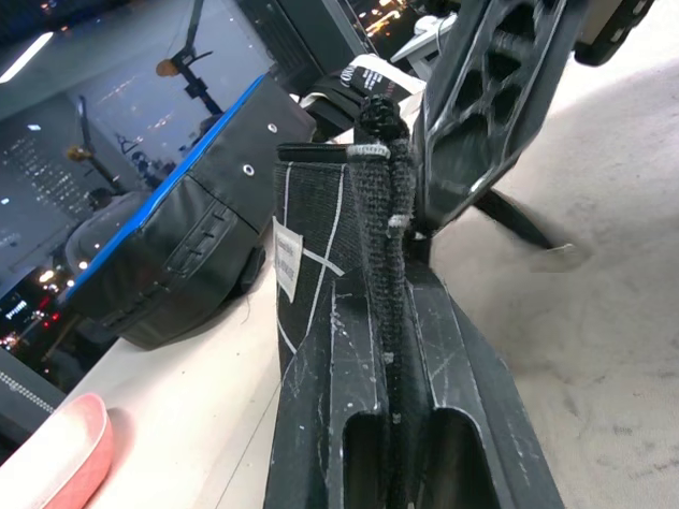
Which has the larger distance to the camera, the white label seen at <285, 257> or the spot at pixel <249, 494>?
My answer is the spot at pixel <249, 494>.
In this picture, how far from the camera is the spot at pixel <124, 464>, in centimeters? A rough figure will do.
About 32 centimeters from the camera.
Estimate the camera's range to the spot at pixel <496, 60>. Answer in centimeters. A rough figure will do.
About 9 centimeters from the camera.
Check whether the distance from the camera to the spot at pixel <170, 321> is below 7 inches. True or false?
false
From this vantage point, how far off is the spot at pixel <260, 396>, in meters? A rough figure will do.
Estimated at 0.27 meters.
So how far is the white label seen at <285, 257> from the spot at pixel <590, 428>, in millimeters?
That's roughly 117 millimeters.
